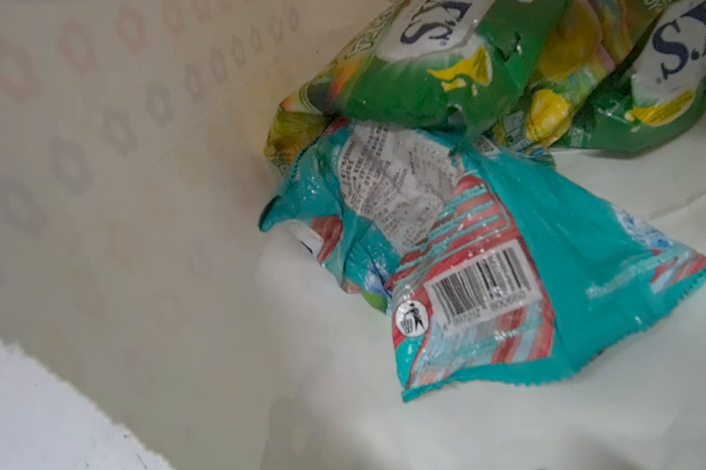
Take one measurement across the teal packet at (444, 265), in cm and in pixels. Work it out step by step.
Physical size ≈ 12.6 cm
Opposite edges: (286, 179), (601, 351)
Size in pixels = √((601 − 286)² + (351 − 179)²) = 359 px
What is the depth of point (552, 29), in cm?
18.7
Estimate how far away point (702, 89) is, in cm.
20.1
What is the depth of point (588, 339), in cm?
14.8
